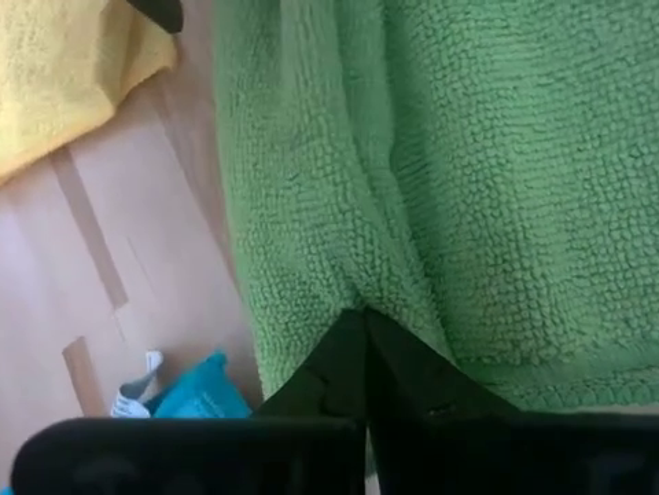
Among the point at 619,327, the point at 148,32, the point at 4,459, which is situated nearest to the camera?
the point at 619,327

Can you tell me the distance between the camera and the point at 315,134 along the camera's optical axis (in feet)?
0.34

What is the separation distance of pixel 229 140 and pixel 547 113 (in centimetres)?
7.6

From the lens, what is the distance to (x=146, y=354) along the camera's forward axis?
14.7 cm

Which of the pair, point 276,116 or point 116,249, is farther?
point 116,249

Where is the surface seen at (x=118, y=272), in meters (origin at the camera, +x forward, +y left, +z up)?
(0.154, 0.074, -0.009)

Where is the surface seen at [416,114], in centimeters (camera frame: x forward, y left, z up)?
(11.0, -2.1, 3.3)

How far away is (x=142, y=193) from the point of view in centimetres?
15.0

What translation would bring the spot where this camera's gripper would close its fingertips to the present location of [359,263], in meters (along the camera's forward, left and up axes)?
(-0.008, 0.000, 0.015)

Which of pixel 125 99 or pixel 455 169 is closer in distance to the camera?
pixel 455 169

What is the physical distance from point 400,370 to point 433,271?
0.04 metres

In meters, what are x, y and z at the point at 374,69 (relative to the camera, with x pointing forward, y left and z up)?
(0.111, -0.011, 0.044)

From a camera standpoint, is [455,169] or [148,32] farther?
[148,32]

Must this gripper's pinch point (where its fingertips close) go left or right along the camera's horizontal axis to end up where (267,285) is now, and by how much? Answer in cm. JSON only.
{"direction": "left", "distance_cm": 2.2}

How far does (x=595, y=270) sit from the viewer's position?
97 millimetres

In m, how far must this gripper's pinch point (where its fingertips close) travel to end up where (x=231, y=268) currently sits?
0.04

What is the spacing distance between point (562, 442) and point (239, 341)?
10.8cm

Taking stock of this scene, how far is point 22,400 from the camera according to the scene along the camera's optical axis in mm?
176

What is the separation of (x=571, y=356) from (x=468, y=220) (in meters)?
0.04

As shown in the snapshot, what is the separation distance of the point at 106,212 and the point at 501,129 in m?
0.13

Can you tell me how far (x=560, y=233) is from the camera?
0.324 feet

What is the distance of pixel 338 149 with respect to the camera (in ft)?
0.34

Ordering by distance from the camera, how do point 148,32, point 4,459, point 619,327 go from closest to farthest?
point 619,327
point 148,32
point 4,459

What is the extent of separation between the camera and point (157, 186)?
0.481 ft

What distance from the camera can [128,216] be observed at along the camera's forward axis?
0.15m

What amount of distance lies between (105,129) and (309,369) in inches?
5.15

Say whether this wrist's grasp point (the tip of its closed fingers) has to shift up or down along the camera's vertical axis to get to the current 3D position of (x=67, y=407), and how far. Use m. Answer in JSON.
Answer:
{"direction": "down", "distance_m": 0.042}
